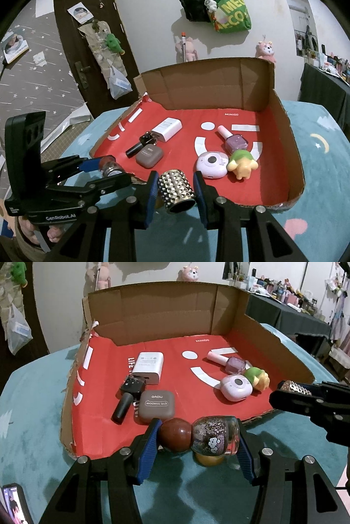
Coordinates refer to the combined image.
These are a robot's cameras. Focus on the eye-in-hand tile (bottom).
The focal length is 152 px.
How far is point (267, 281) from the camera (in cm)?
119.6
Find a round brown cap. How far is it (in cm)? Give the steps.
Pixel: (175, 435)
Opposite edges: (157, 433), (192, 436)
Span in the image = √((192 − 157)² + (436 − 433)²) = 35 px
True span ≈ 2.3 cm
Distance from the camera = focal length × true span ÷ span in the image = 152 × 2.3 ÷ 35 = 10.0 cm
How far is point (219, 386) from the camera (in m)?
0.252
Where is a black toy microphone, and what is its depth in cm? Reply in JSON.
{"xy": [127, 396], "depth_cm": 19.3}
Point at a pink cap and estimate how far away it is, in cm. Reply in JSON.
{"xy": [217, 357], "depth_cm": 28.9}
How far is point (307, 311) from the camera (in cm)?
120.0
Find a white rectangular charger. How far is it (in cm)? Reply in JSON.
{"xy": [149, 367], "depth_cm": 22.7}
